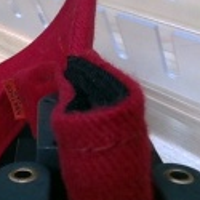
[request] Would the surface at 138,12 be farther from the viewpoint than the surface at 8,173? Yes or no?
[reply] yes
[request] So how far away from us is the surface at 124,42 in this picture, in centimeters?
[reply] 23.1
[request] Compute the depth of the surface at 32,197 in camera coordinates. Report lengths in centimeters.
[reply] 6.6
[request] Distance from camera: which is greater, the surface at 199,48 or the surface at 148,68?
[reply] surface at 148,68
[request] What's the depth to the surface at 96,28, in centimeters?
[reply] 23.9
